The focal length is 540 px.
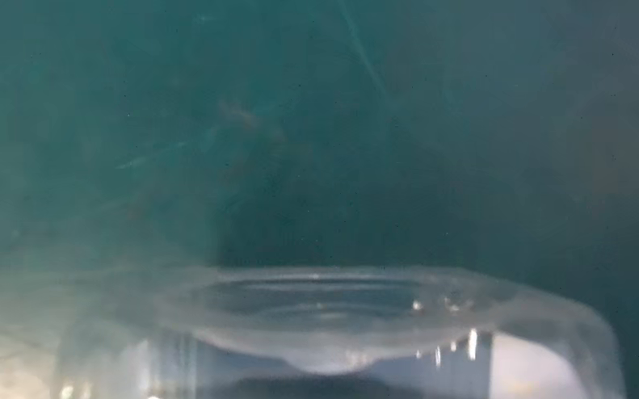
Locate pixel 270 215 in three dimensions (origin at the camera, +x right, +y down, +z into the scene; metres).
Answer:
(-0.009, 0.003, 0.104)

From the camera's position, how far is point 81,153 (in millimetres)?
102

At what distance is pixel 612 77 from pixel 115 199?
0.098 m

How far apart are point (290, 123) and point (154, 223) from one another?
3.1cm

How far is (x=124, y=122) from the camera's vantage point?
0.337 feet

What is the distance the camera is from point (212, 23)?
0.104 metres

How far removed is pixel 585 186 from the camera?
108 mm

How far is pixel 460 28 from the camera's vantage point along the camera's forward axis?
4.21 inches

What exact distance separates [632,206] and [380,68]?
0.056 meters

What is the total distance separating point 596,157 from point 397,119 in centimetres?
4.0

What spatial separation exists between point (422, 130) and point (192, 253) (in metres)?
0.049

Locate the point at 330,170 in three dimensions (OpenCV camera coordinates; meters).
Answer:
(0.002, -0.005, 0.105)

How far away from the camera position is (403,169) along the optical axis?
10.6 centimetres

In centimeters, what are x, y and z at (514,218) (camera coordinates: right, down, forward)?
(3.8, 0.4, 10.7)

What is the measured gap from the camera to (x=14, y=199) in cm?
10.1

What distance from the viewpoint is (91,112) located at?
0.102 m

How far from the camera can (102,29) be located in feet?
0.336
